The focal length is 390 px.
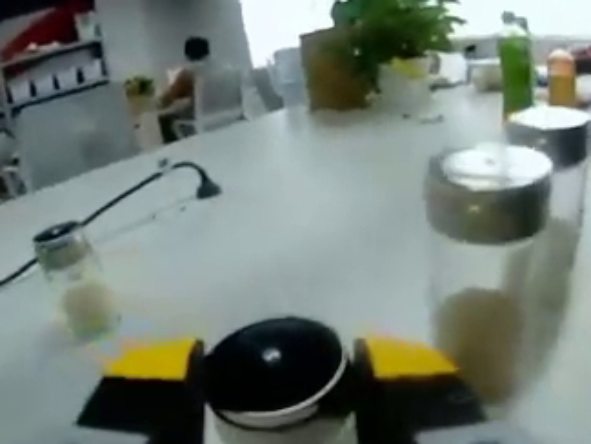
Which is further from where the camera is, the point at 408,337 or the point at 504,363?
the point at 408,337

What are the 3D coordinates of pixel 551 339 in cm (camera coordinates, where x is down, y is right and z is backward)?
(7.7, 15.7, -18.7)

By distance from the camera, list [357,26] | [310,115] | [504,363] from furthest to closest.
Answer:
[310,115], [357,26], [504,363]

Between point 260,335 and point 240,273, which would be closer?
point 260,335

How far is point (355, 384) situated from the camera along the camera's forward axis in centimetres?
10.7

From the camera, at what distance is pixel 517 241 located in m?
0.124

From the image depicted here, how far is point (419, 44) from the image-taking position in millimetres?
853

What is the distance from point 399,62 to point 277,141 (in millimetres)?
359

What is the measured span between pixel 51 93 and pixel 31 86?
0.297 meters

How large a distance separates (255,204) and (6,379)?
14.15 inches

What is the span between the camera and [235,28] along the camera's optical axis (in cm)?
417.6

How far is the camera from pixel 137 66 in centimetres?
448.5

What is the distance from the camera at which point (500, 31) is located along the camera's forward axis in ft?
1.784

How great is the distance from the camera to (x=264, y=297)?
0.982 ft

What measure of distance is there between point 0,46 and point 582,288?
18.060ft

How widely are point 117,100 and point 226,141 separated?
63.3 cm

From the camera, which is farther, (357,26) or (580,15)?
(580,15)

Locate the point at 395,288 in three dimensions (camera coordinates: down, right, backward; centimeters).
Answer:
(5.1, 7.5, -27.9)

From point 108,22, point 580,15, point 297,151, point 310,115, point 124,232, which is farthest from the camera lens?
point 108,22

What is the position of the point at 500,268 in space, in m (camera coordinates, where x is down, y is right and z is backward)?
(0.020, 0.078, -0.129)

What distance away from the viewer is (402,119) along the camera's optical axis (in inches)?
32.21

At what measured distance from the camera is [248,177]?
61.2cm

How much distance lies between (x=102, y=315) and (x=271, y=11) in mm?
4035
